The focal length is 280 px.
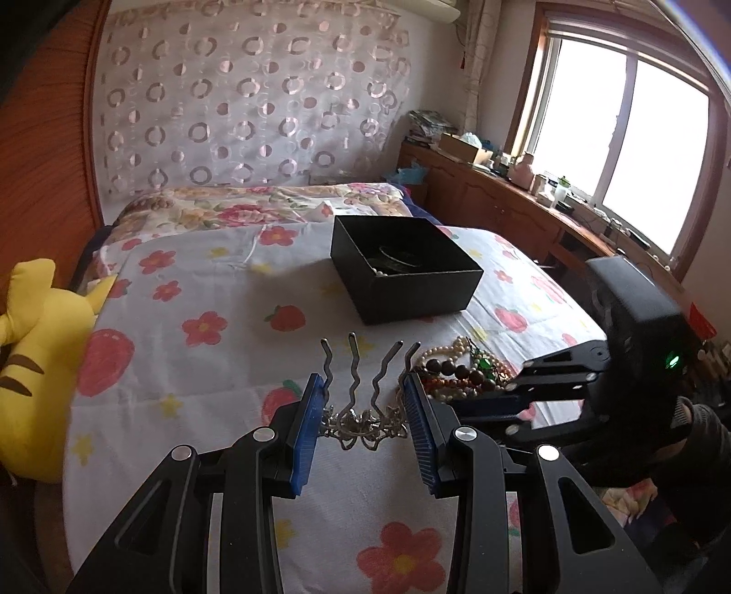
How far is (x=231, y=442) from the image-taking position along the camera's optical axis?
0.513ft

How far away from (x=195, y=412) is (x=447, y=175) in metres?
1.980

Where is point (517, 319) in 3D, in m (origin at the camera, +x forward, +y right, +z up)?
(0.323, 0.195, -0.010)

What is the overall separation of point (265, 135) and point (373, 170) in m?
0.916

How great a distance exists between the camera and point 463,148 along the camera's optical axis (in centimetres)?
157.3

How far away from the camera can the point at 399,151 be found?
2071 mm

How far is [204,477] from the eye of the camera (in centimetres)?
6.1

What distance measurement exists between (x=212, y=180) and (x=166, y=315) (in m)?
1.901

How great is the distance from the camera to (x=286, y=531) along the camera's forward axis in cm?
12.1

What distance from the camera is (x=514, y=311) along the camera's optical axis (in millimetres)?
335

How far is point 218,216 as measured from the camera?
3.117 feet

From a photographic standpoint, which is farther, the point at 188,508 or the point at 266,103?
the point at 266,103

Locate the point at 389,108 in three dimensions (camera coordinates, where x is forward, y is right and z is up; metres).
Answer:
(1.764, 0.187, 1.564)

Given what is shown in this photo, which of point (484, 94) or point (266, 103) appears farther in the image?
point (484, 94)

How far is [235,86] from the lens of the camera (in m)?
1.239

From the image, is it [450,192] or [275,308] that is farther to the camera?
[450,192]

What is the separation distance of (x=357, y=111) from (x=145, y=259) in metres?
2.020

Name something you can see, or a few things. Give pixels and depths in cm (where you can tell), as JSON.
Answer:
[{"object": "cluttered wooden sideboard", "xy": [502, 204], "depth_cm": 140.4}, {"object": "window", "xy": [631, 150]}, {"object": "bed", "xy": [191, 347], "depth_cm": 20.5}, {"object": "hair comb", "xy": [364, 424]}]
